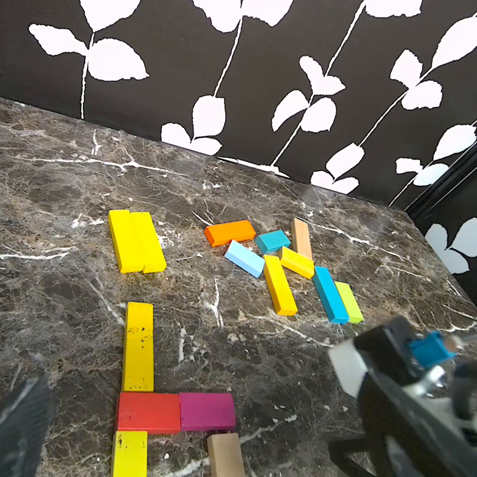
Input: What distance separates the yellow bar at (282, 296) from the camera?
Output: Roughly 47.1 cm
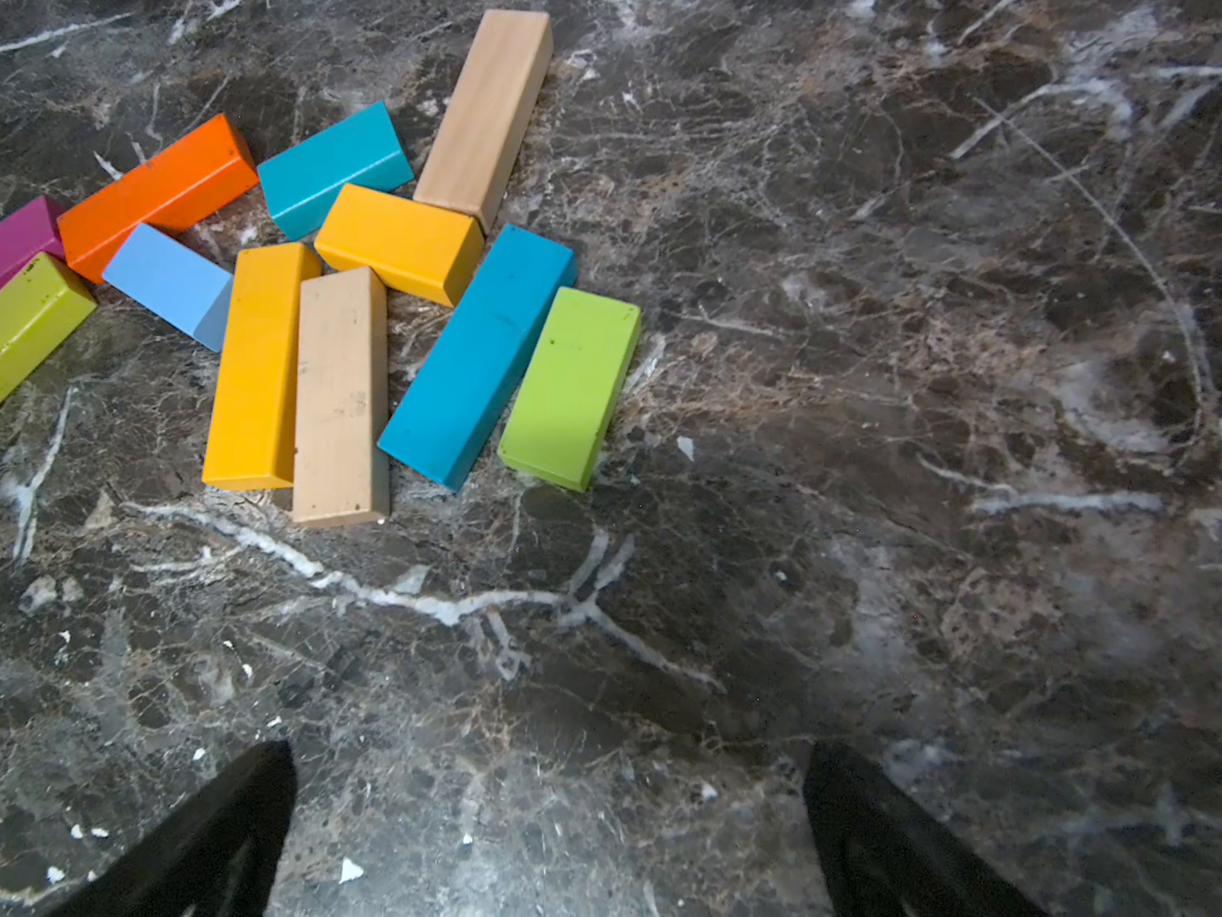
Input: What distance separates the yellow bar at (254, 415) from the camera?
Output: Roughly 18.9 cm
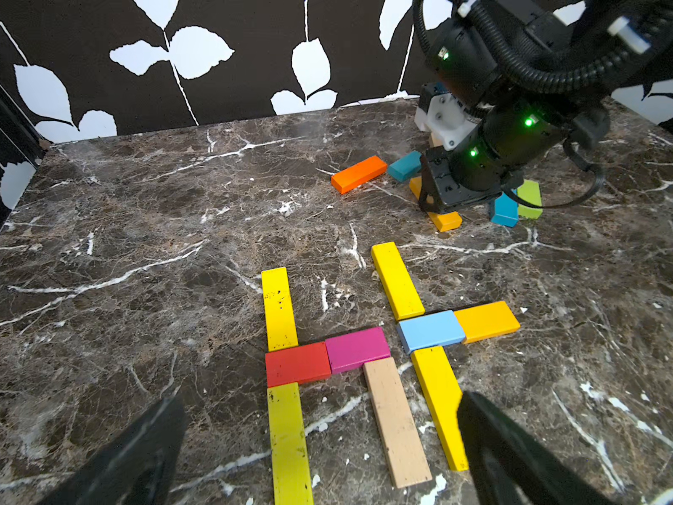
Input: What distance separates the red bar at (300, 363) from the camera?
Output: Roughly 26.8 cm
